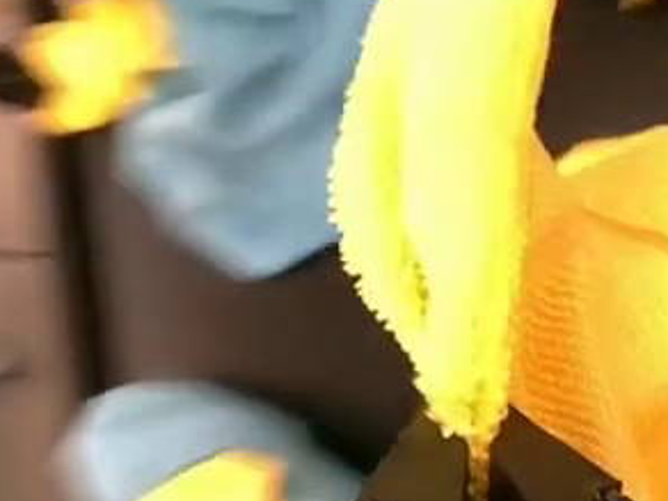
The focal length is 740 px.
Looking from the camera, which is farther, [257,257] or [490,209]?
[257,257]

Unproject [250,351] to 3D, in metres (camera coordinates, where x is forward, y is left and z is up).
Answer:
(0.419, 0.046, -0.057)

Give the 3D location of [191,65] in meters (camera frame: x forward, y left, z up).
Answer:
(0.365, 0.066, 0.086)

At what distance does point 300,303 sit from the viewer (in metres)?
0.401

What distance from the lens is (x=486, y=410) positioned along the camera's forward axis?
89 millimetres

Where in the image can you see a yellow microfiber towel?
(627, 307)

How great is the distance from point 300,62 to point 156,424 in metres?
0.197

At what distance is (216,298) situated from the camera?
438 millimetres

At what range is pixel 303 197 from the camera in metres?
0.393

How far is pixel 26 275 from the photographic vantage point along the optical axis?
6.834 feet

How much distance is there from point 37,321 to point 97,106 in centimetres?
171.2

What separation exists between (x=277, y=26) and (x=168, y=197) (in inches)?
4.78

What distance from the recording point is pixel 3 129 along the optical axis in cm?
218.7

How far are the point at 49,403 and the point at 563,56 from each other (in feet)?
6.349

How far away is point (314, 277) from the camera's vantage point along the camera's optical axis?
0.397 metres

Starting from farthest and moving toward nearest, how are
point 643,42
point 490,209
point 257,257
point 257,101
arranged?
point 257,257
point 257,101
point 643,42
point 490,209

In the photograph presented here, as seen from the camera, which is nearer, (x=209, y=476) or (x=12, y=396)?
(x=209, y=476)

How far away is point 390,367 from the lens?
0.364 m
